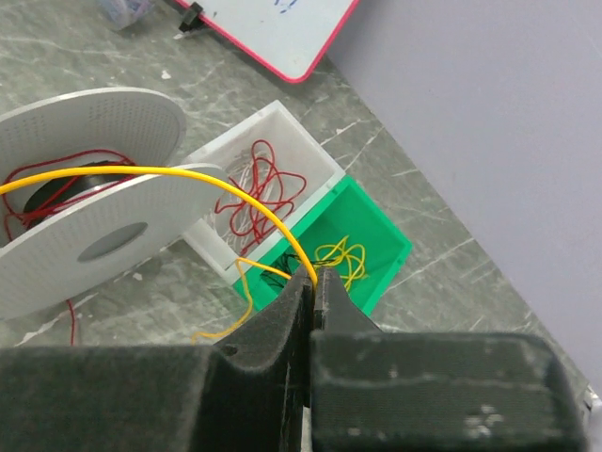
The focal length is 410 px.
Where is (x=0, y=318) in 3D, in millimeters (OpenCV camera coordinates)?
(-218, 67, 314)

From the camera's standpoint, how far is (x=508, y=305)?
64.7cm

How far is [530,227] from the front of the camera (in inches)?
23.69

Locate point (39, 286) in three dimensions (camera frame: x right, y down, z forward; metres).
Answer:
(-0.185, 0.043, 0.303)

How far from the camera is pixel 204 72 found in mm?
552

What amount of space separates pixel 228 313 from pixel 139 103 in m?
0.237

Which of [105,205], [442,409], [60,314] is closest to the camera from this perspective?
[442,409]

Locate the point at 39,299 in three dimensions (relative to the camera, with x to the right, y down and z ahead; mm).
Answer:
(-202, 57, 333)

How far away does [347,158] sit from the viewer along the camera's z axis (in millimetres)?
609

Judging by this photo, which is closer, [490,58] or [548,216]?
[490,58]

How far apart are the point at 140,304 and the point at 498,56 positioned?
20.47 inches

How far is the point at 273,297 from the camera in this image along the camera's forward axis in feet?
1.393

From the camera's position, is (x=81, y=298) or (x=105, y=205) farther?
(x=81, y=298)

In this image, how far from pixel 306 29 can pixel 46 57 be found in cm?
30.2

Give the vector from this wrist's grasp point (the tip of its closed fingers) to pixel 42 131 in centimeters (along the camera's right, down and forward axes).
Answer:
(-16.3, -7.6, 11.1)

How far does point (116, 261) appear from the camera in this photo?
0.366 metres

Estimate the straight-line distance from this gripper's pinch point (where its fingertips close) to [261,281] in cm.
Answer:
28.1

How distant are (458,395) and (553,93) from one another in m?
0.583

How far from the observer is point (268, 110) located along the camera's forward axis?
47.1 cm

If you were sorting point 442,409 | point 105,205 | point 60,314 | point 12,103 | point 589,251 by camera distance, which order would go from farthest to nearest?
point 589,251, point 12,103, point 60,314, point 105,205, point 442,409

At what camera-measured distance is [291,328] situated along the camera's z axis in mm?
91

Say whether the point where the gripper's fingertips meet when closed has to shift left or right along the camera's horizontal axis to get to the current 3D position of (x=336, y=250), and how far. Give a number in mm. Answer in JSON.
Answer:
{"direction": "right", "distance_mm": 40}

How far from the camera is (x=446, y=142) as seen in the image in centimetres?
62.2

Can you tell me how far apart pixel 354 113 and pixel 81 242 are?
48.2 centimetres

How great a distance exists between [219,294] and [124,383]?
1.394ft

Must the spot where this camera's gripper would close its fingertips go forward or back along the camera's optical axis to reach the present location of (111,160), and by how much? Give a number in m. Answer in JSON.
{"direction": "forward", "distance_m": 0.163}

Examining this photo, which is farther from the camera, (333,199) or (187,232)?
(333,199)
